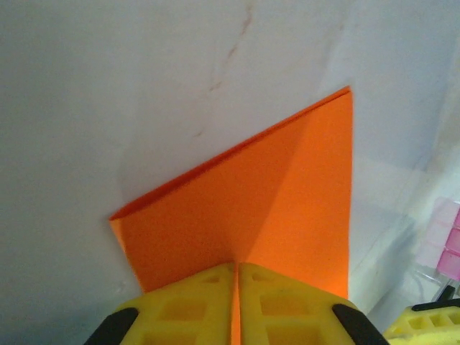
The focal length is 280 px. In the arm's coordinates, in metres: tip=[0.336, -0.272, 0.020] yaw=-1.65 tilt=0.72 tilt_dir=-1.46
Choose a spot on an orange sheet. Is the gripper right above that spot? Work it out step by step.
Orange sheet: pixel (273, 208)
Going straight down, the gripper lands at: (233, 276)
Offset right in the picture ≈ 0.018 m
Offset up in the picture ≈ 0.019 m
Picture right, in the arm's axes = (cos(yaw), sin(yaw)) = (cos(-1.65), sin(-1.65)) = (-0.079, -0.997)
Picture up, in the arm's axes = (-sin(yaw), cos(yaw)) = (0.997, -0.079)
Move = offset right × picture right + offset up × picture up = 0.018 × (-0.079, -0.997) + 0.019 × (0.997, -0.079) = (0.018, -0.019) m
Goal = tip + move = (0.336, -0.272) + (0.018, -0.019) = (0.354, -0.291) m
Length of the move = √(0.018² + (-0.019)²) = 0.026 m
Lined up (within 0.02 m)? 0.026 ≥ 0.02, so no
